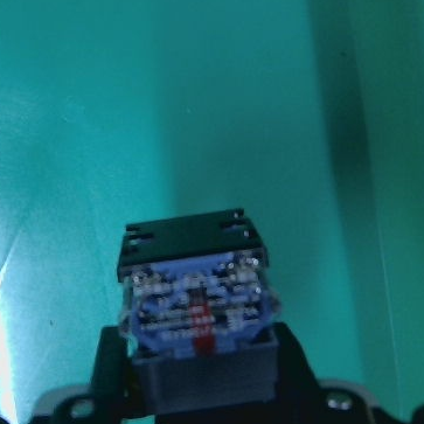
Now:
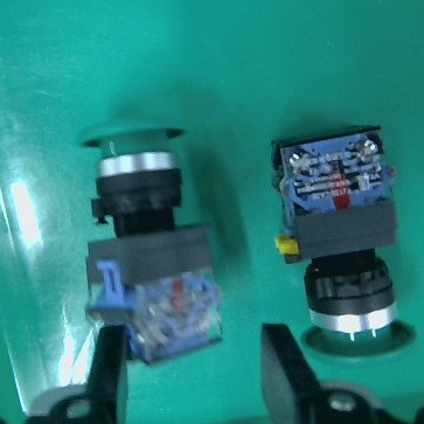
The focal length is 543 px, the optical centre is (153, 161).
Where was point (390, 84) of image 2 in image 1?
[247, 157]
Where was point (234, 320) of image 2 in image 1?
hidden
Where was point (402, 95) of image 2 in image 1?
[258, 168]
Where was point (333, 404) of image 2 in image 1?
on the gripper
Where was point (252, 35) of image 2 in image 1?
[114, 103]
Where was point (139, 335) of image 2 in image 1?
on the gripper
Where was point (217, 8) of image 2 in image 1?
[80, 75]
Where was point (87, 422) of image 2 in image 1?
on the gripper
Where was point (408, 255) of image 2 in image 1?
hidden
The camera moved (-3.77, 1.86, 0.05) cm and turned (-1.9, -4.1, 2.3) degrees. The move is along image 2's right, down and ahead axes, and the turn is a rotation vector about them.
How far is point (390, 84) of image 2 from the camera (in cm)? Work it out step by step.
Same point in image 1: (247, 157)
Lens distortion: small
Without the rotation = (247, 157) rotated by (1.9, 4.1, -2.3) degrees = (287, 134)
Shift in x = 287 − 390 = -103 px
Pixels from centre = 287 − 153 = 134 px
Depth = (focal length × move right − pixels from centre × move ahead) ÷ shift = (543 × (-3.77) − 134 × 0.05) ÷ (-103) = (-2047.11 − 6.7) ÷ (-103) = -2053.81 ÷ (-103) = 19.9 cm
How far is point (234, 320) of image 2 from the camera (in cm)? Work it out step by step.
Same point in image 1: hidden, so can't triangulate
Depth by eye ≈ 21.5 cm
